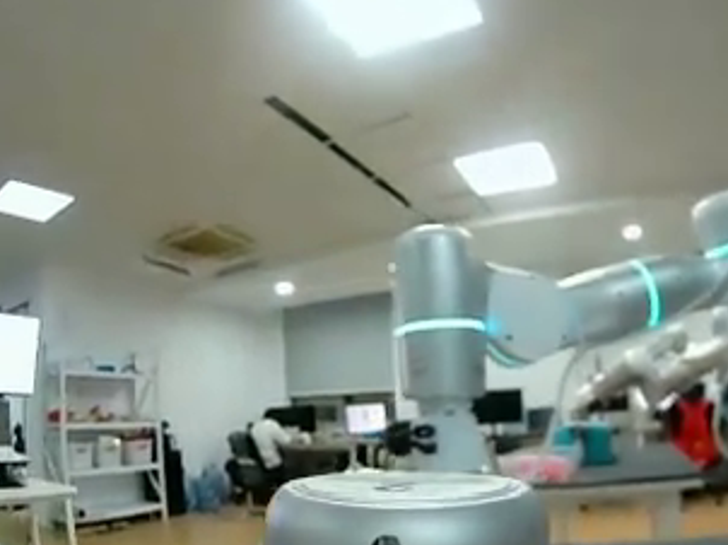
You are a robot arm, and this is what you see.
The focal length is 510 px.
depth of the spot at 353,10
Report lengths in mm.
1930 mm
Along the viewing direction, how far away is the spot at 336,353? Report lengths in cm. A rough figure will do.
560 cm
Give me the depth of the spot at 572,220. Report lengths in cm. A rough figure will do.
407 cm
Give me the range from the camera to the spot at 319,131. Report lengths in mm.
2996 mm
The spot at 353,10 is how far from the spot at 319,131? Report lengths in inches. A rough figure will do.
44 in
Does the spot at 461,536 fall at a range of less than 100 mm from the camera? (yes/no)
yes
